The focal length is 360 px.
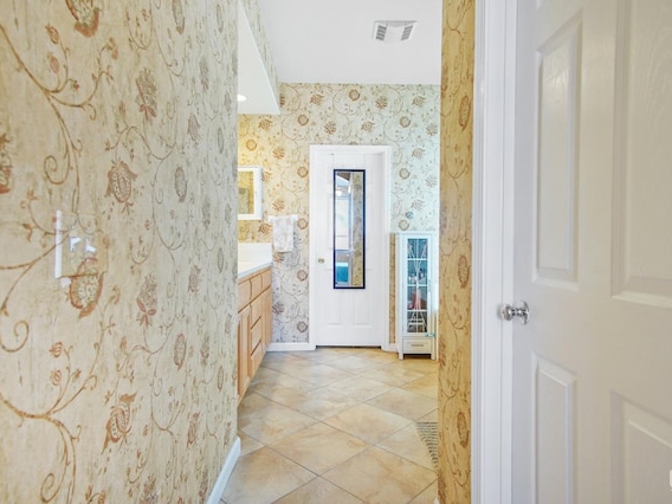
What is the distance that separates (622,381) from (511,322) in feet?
1.31

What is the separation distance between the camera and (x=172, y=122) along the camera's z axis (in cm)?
111

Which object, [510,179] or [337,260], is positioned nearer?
[510,179]

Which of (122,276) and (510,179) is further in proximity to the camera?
(510,179)

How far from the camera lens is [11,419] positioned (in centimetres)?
52

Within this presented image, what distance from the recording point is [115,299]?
2.60ft

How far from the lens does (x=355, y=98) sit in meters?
3.83

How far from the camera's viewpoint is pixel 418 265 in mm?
3679

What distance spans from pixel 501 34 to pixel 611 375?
37.3 inches

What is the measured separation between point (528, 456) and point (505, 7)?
1279 mm

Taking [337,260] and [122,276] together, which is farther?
[337,260]

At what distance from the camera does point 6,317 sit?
0.51 metres

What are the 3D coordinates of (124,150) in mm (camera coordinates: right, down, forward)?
(-479, -229, 827)

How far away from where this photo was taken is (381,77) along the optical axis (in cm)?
365

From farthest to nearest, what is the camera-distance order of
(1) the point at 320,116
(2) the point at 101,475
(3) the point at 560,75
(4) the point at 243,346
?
(1) the point at 320,116 → (4) the point at 243,346 → (3) the point at 560,75 → (2) the point at 101,475

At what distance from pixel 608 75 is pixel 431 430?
2.06 m

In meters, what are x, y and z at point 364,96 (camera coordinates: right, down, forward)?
(0.30, -1.64, 3.83)

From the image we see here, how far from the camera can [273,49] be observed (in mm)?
3107

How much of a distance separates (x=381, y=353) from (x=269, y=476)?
7.08ft

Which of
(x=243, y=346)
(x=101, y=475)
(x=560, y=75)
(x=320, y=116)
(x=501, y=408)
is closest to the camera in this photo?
(x=101, y=475)

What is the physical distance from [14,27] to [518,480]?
149cm

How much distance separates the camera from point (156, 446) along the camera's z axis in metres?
0.99

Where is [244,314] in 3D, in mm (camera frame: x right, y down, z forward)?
(-612, 414, 2432)
